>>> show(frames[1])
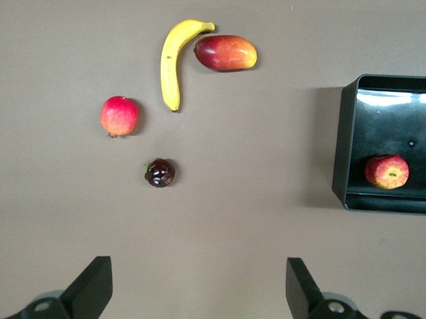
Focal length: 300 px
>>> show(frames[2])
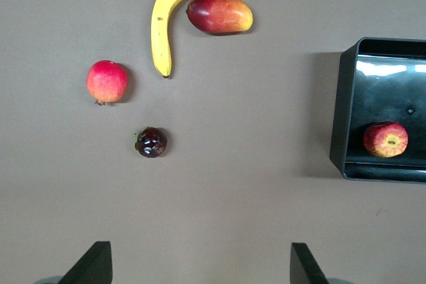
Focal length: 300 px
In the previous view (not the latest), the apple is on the right.
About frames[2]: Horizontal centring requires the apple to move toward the left.
